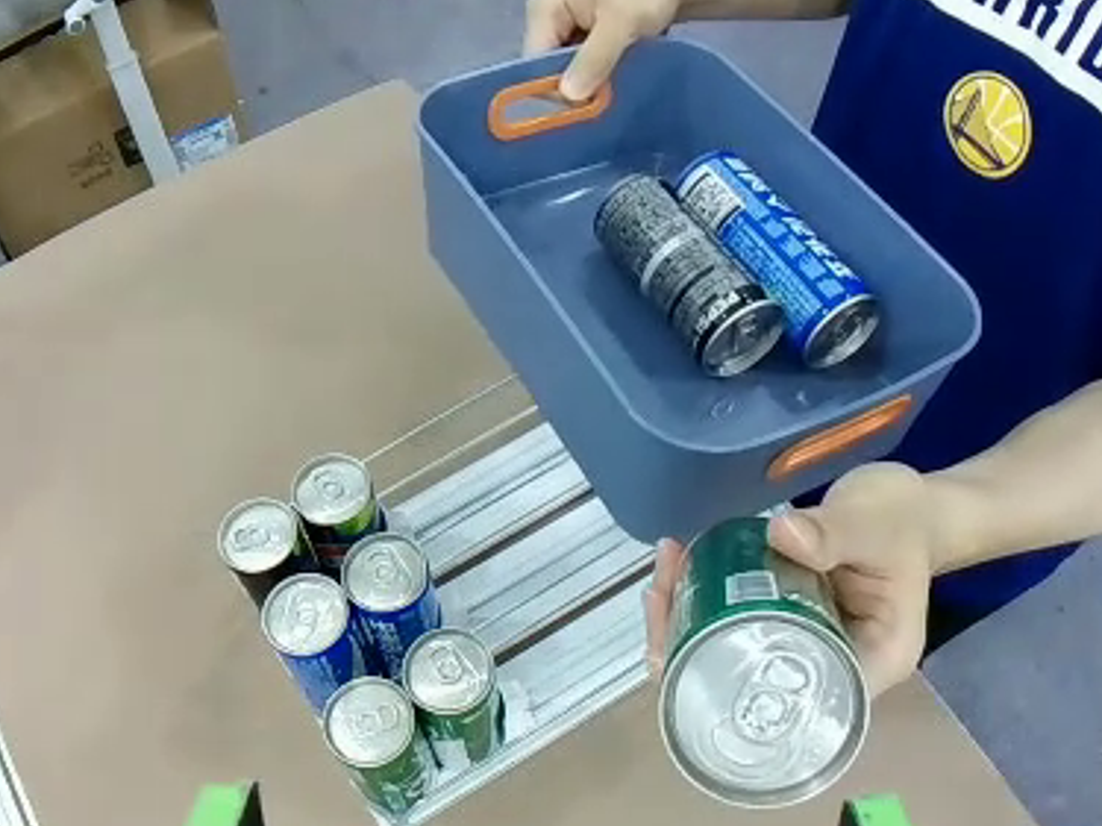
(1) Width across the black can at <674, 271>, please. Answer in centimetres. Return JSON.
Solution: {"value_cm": 4.6}
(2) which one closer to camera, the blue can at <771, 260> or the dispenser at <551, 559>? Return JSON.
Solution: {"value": "blue can"}
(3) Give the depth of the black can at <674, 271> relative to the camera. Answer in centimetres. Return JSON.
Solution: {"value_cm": 52.8}
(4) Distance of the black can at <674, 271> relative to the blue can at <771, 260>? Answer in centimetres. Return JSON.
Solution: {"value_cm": 5.2}
